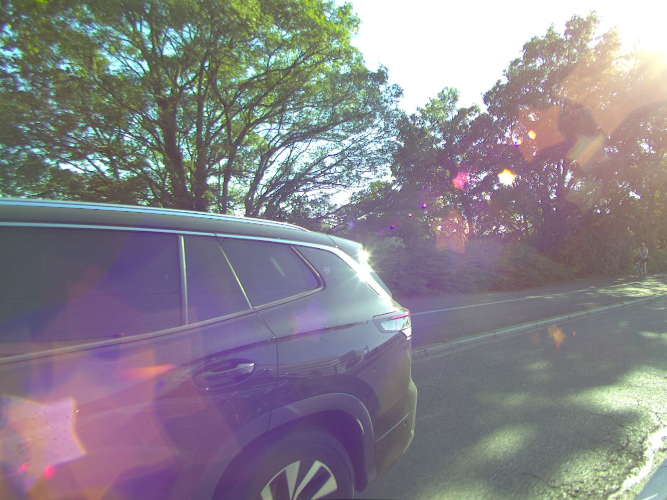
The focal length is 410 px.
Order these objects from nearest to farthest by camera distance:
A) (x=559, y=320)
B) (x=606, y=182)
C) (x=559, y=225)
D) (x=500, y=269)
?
(x=559, y=320), (x=500, y=269), (x=606, y=182), (x=559, y=225)

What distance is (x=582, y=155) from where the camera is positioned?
17.7 meters

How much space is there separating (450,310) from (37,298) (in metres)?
7.91

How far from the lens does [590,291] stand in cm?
1345

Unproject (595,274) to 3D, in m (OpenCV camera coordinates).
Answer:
(13.27, 1.21, 20.31)

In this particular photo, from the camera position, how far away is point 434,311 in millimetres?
8896

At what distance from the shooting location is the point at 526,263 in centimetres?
1523

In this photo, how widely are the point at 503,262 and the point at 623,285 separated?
5.88m

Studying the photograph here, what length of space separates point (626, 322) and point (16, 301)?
9.65 meters

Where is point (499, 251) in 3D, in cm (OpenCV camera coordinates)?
(621, 4, 1510)

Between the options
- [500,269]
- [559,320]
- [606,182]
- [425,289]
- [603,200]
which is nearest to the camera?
[559,320]

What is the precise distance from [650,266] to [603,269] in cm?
737

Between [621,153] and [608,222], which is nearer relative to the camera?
[621,153]

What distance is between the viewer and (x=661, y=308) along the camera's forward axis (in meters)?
10.1

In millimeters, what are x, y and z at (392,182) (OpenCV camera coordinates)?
(2220, -2410, 15172)

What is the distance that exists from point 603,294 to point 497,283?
3.21 m

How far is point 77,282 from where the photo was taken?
57.7 inches

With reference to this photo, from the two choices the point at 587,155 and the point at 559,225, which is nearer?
the point at 587,155

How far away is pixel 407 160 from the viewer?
1156 centimetres

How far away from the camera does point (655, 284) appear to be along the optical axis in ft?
53.1

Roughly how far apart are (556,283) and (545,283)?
0.82 metres

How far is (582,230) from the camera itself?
19373 mm

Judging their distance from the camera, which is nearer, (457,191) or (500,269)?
(500,269)
